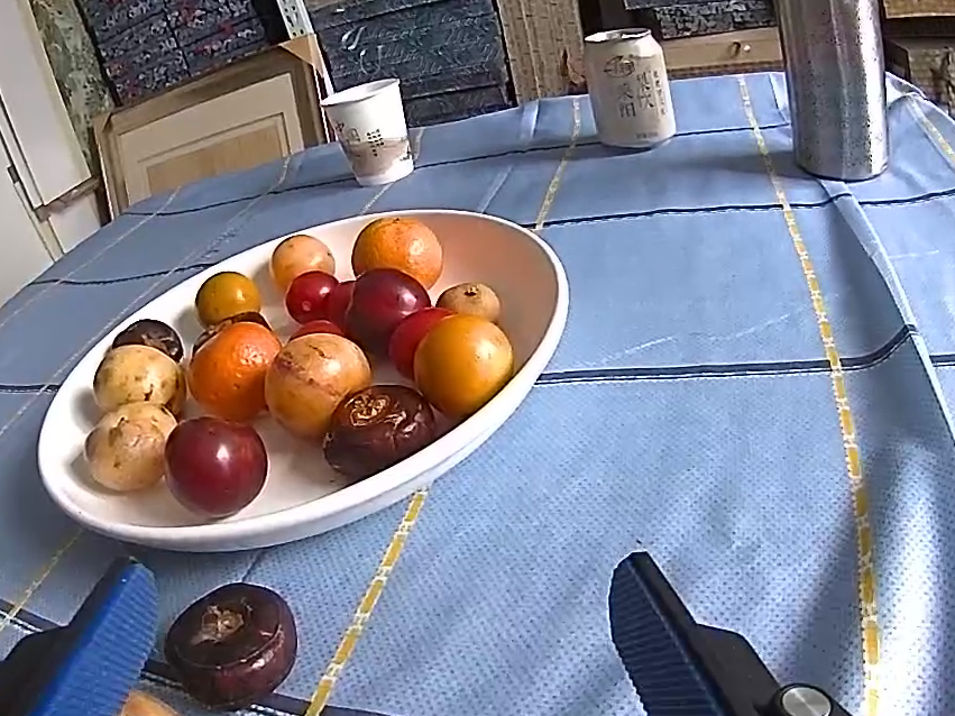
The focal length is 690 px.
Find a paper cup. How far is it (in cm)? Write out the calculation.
Location: (366, 120)
Edge pixels: (337, 142), (405, 126)
Apparent size = sqrt((405 - 337)^2 + (142 - 126)^2) = 70 px
Physical size ≈ 6.1 cm
Depth = focal length * physical size / apparent size = 690 * 6.1 / 70 = 60.1 cm
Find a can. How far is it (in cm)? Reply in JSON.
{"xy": [627, 74], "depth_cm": 45.6}
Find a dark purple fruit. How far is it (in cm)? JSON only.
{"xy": [228, 646], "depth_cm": 19.2}
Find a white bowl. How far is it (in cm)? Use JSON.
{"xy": [322, 505], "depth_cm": 21.0}
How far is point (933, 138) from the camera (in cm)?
35.4
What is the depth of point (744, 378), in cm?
25.0
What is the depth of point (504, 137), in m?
0.603
